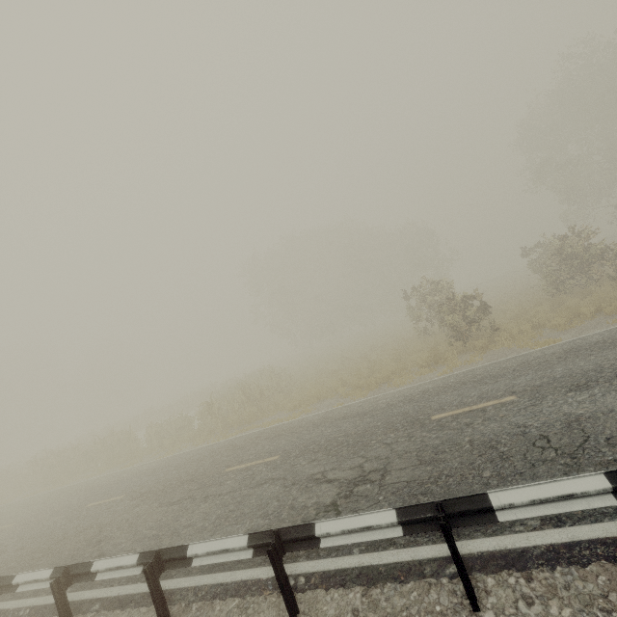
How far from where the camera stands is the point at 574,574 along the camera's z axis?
117 inches

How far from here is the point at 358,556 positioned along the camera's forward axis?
401cm

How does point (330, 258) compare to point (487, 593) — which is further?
point (330, 258)

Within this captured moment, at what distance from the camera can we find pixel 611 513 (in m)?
3.28

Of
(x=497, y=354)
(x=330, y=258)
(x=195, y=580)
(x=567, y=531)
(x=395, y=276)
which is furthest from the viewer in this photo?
(x=395, y=276)

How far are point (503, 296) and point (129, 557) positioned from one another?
27.3 metres

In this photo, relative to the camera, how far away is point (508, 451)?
4.85 m

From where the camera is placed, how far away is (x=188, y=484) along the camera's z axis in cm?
880

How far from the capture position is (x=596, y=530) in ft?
10.4

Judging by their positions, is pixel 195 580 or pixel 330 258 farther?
pixel 330 258

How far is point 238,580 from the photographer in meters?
4.42

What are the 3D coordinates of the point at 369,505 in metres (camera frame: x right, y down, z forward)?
(0.97, 3.11, 4.87)

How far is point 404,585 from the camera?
3512 millimetres

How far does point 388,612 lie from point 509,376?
6393 mm

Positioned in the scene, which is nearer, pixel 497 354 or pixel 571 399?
pixel 571 399

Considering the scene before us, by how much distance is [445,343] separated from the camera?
14.2 m

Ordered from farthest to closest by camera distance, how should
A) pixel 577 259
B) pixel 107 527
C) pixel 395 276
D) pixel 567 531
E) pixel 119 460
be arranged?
pixel 395 276, pixel 119 460, pixel 577 259, pixel 107 527, pixel 567 531
